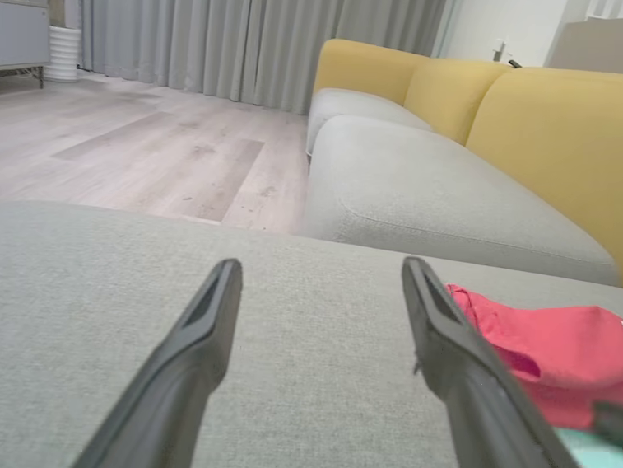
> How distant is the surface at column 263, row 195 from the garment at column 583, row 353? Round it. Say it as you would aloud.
one hundred thirty-nine centimetres
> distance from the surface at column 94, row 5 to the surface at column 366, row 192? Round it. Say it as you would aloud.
three hundred sixty centimetres
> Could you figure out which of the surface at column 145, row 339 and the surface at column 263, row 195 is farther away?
the surface at column 263, row 195
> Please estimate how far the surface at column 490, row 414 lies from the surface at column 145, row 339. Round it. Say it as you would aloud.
twenty-three centimetres
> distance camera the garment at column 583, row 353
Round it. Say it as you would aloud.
twenty-three centimetres
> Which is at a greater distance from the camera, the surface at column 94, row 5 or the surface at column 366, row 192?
the surface at column 94, row 5
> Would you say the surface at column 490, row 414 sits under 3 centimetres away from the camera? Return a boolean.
false
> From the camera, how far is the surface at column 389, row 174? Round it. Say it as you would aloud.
eighty-one centimetres
